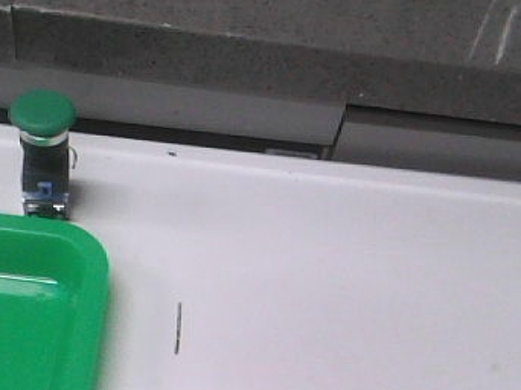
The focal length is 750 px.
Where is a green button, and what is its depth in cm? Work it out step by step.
Location: (44, 113)
Edges: (9, 113), (75, 113)
Size in pixels = 75 - 9 = 66 px
True size ~ 3.7 cm
Depth = focal length * true size / size in pixels = 750 * 3.7 / 66 = 42.0 cm
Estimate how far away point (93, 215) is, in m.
0.494
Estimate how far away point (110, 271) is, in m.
0.462
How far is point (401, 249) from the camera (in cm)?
50.4
